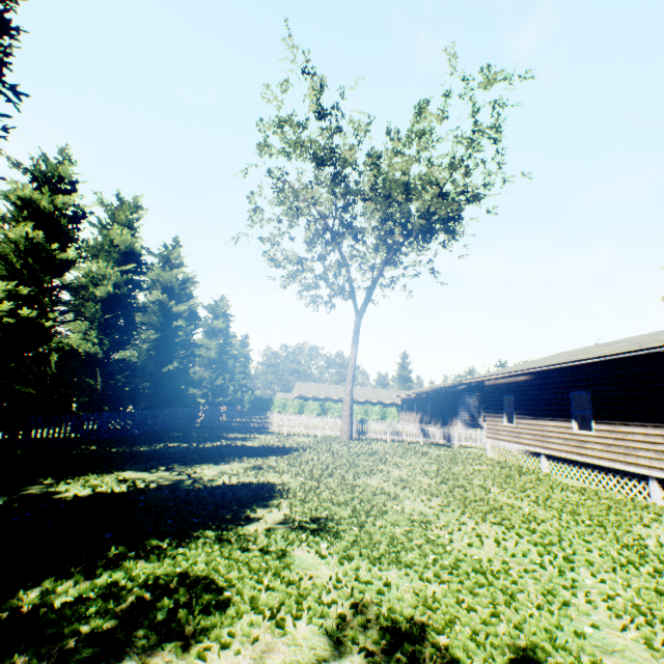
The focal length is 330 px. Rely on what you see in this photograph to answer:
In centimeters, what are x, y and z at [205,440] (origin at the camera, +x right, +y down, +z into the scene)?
(-617, 531, 1625)

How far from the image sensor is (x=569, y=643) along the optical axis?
3.39 meters

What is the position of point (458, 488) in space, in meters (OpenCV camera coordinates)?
(3.85, 4.77, 10.14)

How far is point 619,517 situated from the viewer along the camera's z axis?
26.2ft

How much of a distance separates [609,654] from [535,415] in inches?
553

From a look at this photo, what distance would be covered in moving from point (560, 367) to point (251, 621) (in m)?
14.5

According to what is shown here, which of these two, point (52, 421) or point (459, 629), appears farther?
point (52, 421)

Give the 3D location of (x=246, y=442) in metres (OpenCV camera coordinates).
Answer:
(-4.34, 5.61, 16.84)

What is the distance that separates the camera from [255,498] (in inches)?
292

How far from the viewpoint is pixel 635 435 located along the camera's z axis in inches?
419

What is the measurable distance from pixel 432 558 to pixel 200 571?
10.9 ft

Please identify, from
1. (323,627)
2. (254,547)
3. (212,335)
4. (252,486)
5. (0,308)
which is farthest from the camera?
(212,335)

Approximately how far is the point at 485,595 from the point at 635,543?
190 inches

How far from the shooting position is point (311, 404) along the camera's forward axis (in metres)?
49.2

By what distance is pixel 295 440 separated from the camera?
2009 centimetres

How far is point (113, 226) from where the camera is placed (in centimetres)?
1738

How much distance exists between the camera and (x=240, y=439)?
17953mm

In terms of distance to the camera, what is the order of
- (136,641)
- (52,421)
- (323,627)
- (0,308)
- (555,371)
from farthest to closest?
(555,371), (52,421), (0,308), (323,627), (136,641)

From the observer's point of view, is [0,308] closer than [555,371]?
Yes

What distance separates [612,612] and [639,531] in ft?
15.6

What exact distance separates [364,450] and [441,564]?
12952 mm

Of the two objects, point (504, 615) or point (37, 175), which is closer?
point (504, 615)

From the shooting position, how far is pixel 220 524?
5.63 metres
